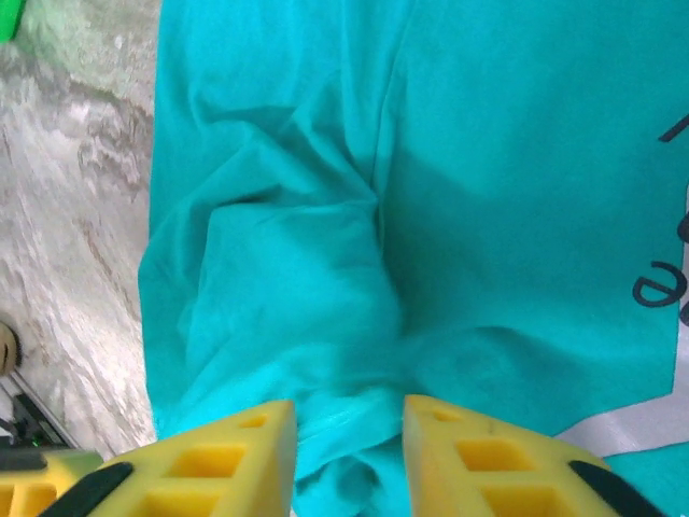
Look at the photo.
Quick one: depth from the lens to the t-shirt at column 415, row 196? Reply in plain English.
165 mm from the camera.
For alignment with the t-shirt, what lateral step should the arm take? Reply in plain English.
That's 26 mm right.
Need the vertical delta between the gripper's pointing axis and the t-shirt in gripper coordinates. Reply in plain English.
Just 24 mm up.
